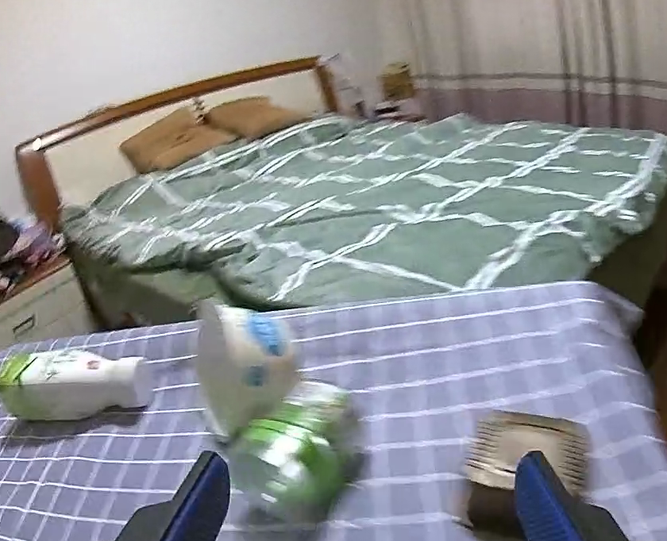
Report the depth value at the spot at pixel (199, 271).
47.3 inches.
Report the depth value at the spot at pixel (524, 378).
11.9 inches.
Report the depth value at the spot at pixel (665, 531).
6.9 inches.
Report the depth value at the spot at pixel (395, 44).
127.9 inches.
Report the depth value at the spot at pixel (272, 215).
54.6 inches.
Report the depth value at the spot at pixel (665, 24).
76.8 inches.
